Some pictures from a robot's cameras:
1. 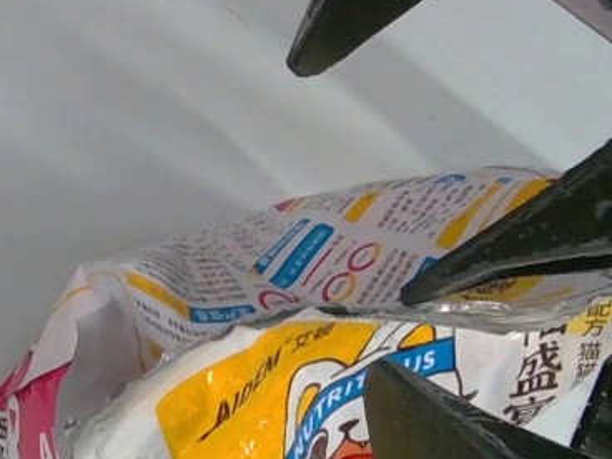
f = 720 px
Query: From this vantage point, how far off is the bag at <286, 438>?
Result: 23.8 centimetres
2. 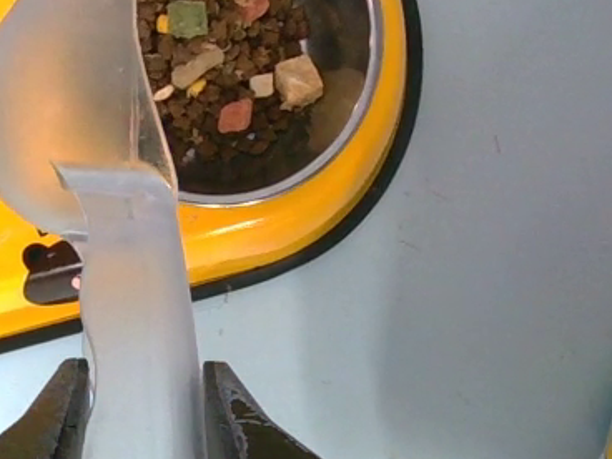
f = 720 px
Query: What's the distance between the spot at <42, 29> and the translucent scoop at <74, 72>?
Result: 1.3 centimetres
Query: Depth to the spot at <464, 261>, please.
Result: 38.4 centimetres
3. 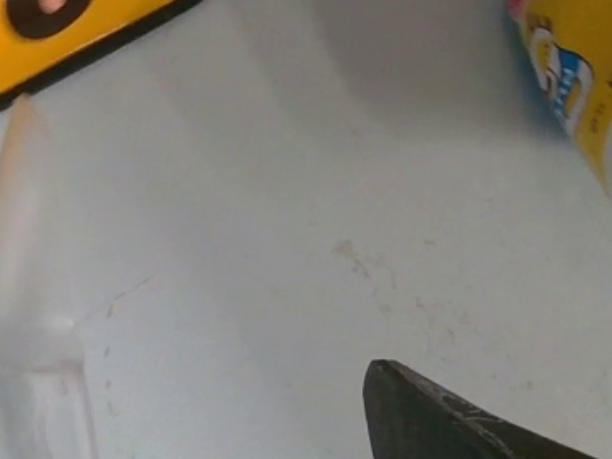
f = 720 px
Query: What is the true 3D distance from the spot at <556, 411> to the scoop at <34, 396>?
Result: 30.4 centimetres
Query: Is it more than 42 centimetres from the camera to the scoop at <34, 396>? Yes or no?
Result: no
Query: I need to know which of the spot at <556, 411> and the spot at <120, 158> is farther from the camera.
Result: the spot at <556, 411>
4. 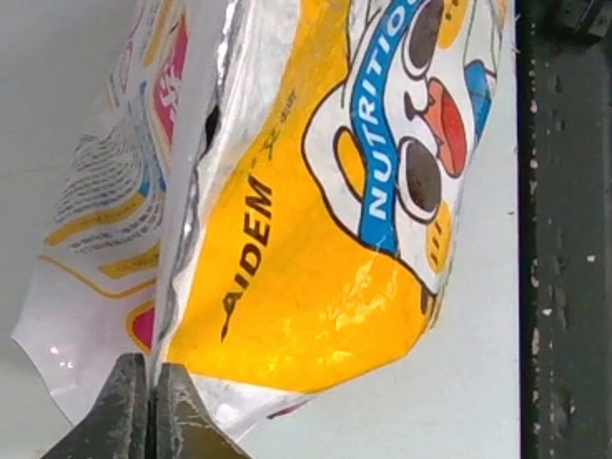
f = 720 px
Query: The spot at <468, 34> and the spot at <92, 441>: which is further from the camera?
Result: the spot at <468, 34>
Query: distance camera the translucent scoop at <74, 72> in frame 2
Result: 14.9 centimetres
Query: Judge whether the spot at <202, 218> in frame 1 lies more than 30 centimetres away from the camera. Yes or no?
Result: yes
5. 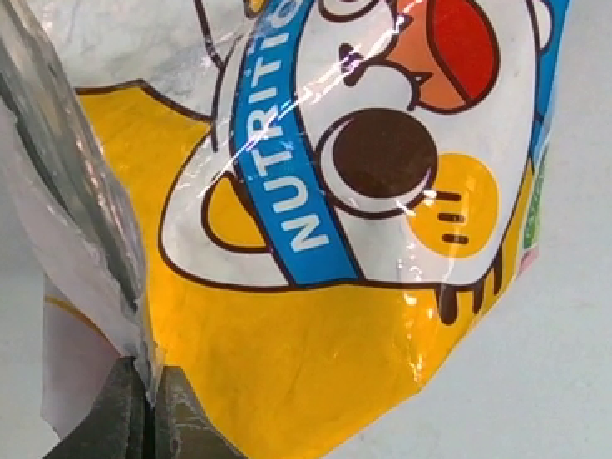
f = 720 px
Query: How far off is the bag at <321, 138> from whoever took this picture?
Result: 16.5 centimetres
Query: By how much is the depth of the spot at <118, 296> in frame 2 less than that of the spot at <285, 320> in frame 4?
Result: 3.7 centimetres
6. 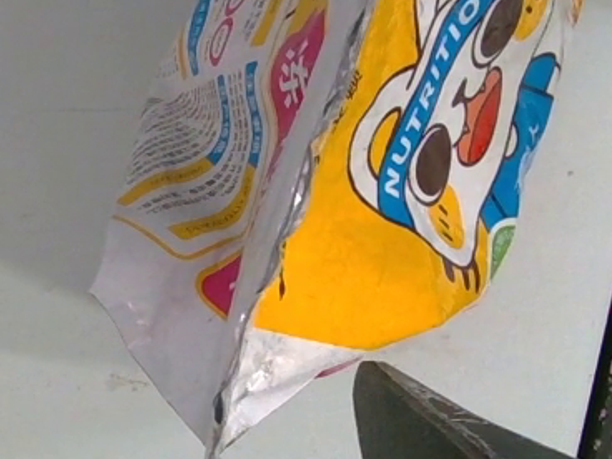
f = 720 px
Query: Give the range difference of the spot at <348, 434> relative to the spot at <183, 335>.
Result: 23.2 centimetres
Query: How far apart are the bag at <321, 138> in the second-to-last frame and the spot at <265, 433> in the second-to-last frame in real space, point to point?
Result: 6.7 centimetres
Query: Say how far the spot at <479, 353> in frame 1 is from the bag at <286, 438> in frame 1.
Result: 10.6 centimetres
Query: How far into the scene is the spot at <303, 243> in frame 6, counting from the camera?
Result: 19.2 centimetres
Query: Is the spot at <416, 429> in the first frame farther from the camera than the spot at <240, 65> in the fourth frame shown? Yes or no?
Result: no
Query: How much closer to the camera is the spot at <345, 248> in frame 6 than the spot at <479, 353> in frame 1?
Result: 10.5 centimetres
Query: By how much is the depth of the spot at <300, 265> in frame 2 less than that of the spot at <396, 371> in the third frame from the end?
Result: 6.1 centimetres
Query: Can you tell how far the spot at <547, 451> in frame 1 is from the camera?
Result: 10.1 centimetres
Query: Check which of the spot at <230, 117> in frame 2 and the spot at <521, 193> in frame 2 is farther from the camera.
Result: the spot at <521, 193> in frame 2
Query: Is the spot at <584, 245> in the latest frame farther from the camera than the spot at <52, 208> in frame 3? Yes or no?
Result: yes
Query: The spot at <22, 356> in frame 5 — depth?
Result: 41.6 centimetres
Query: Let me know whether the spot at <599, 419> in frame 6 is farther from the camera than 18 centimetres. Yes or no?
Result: yes
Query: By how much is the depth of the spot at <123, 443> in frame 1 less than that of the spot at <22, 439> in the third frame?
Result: 11.2 centimetres
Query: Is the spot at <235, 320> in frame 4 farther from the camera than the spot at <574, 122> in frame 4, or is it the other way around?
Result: the spot at <574, 122> in frame 4
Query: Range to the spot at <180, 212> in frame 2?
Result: 29.4 centimetres
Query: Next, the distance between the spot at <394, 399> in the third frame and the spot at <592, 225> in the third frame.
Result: 40.3 centimetres
